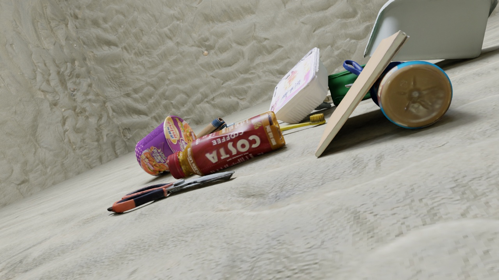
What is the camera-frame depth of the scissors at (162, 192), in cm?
49.2
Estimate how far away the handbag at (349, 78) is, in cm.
75.4
